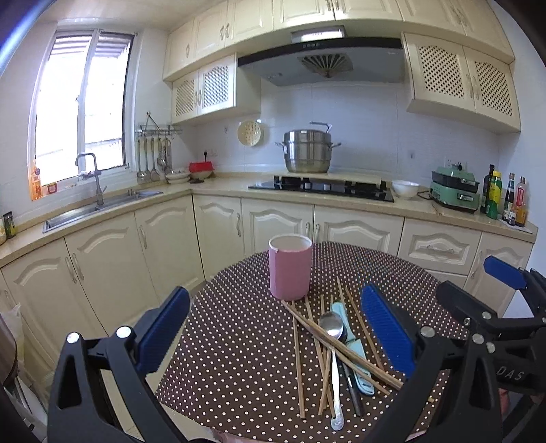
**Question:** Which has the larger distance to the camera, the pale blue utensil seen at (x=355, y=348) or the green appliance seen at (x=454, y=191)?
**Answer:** green appliance

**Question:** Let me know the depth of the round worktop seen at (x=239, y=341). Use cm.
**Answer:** 29.3

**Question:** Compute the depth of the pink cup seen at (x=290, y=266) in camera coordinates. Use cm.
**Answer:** 36.6

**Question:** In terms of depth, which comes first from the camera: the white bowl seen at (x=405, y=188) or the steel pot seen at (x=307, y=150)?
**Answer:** white bowl

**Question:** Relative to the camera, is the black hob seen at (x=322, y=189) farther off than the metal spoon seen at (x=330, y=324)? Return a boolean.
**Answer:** true

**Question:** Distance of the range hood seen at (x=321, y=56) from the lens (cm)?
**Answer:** 85.7

